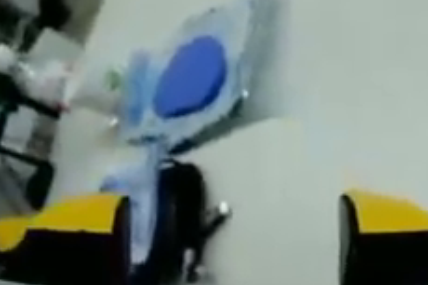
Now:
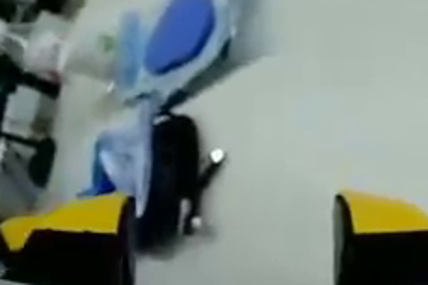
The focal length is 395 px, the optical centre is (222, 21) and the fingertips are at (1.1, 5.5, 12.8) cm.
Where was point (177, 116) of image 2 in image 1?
[183, 164]
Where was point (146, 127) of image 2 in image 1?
[151, 172]
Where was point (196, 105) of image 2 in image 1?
[203, 154]
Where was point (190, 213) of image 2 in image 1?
[194, 262]
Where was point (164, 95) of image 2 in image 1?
[171, 142]
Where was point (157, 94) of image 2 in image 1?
[164, 139]
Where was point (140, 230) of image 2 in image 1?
[143, 270]
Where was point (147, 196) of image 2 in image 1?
[151, 240]
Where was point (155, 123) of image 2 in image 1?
[161, 169]
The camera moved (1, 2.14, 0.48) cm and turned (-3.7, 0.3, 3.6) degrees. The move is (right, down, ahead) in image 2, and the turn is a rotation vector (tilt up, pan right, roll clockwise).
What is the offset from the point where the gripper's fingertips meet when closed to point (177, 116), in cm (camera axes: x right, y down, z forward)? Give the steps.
Match in image 1: (183, 164)
Lens distortion: too large to triangulate
Estimated depth ≈ 29.4 cm
Right of the camera = (x − centre x) × depth ÷ focal length = (177 − 222) × 29.4 ÷ 395 = -3.3 cm
Down from the camera = (y − centre y) × depth ÷ focal length = (116 − 21) × 29.4 ÷ 395 = 7.1 cm
From the fingertips = (right, down, depth) − fingertips = (-3.3, 7.1, 29.4) − (1.1, 5.5, 12.8) = (-4.4, 1.6, 16.6) cm
Would closing now pinch that exact spot? no
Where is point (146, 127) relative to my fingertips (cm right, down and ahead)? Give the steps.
Match in image 1: (151, 172)
Lens distortion: too large to triangulate
Estimated depth ≈ 27.7 cm
Right of the camera ≈ -5.6 cm
Down from the camera ≈ 7.7 cm
From the fingertips = (right, down, depth) − fingertips = (-5.6, 7.7, 27.7) − (1.1, 5.5, 12.8) = (-6.7, 2.2, 14.9) cm
Would closing now pinch that exact spot? no
